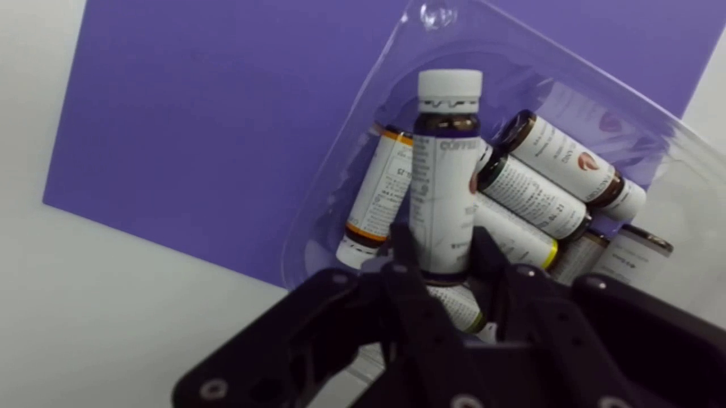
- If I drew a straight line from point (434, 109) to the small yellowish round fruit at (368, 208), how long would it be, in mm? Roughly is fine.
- I don't see the small yellowish round fruit anywhere in the frame.
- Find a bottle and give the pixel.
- (447, 181)
